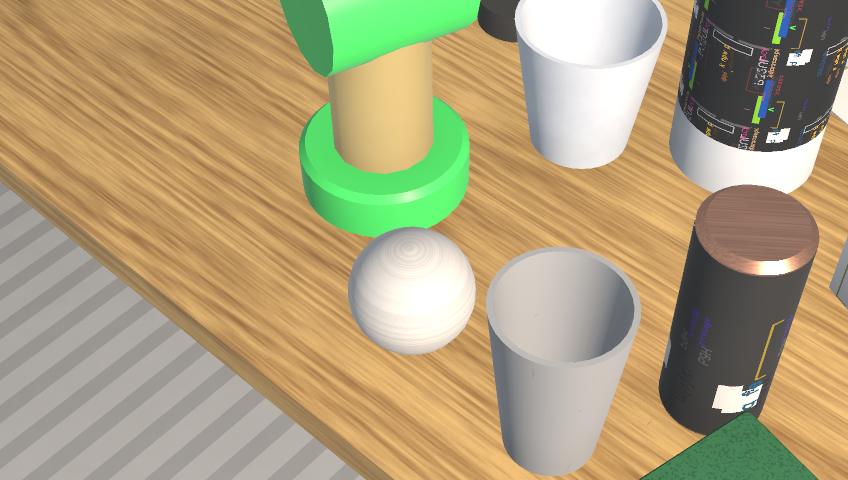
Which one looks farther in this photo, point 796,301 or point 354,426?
point 354,426

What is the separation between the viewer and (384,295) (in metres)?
0.602

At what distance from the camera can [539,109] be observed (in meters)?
0.709

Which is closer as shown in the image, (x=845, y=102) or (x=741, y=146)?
(x=741, y=146)

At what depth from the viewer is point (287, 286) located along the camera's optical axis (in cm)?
67.9

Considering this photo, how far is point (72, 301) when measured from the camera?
163.0 centimetres

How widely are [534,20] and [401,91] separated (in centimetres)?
11.8

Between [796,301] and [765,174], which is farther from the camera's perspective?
[765,174]

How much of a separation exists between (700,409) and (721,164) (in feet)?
0.566

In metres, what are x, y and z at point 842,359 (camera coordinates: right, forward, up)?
(0.221, 0.639, -0.063)

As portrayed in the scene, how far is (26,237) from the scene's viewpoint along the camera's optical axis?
170.8cm

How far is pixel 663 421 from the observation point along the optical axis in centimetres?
61.6

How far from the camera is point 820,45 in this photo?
631mm

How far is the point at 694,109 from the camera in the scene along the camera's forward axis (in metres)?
0.694

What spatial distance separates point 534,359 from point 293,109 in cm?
32.2

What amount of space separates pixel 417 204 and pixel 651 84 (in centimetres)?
20.0

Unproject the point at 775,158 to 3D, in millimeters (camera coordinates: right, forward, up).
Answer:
(200, 691, 46)
